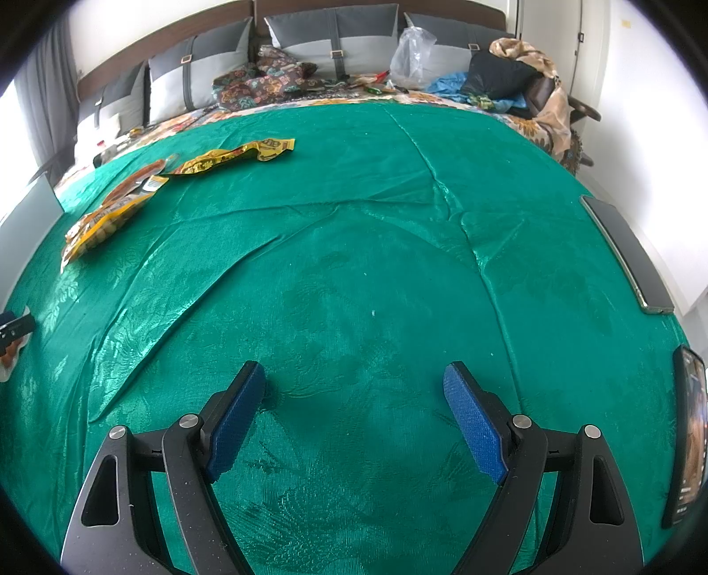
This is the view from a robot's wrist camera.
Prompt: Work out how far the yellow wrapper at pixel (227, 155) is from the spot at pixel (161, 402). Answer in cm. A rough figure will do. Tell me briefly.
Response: That's roughly 25 centimetres.

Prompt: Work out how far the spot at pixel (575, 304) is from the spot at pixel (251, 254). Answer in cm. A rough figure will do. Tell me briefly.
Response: That's roughly 22 centimetres.

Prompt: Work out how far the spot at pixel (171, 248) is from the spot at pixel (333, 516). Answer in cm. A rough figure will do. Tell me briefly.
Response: That's roughly 20 centimetres.

